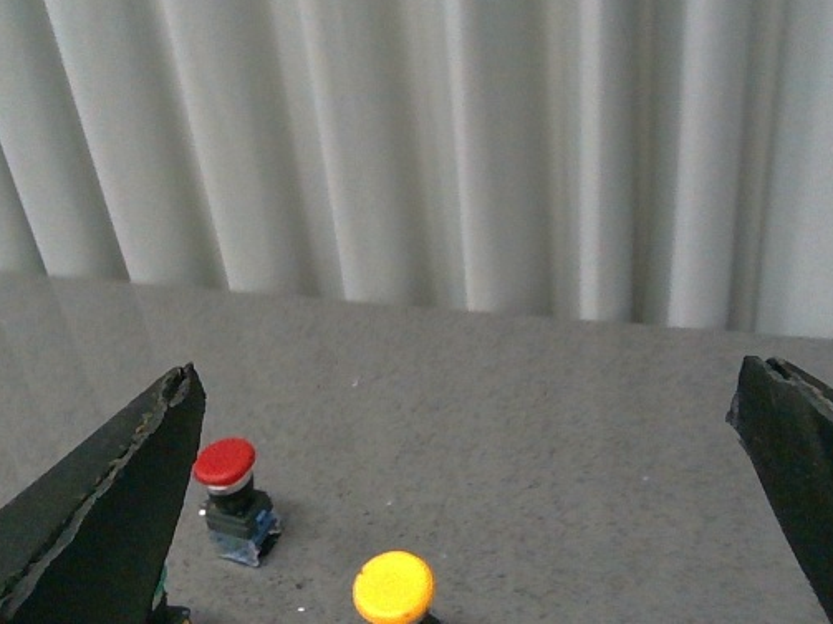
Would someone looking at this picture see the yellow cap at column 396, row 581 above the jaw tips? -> No.
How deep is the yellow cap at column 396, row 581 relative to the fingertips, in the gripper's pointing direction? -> 11.3 centimetres in the pointing direction.
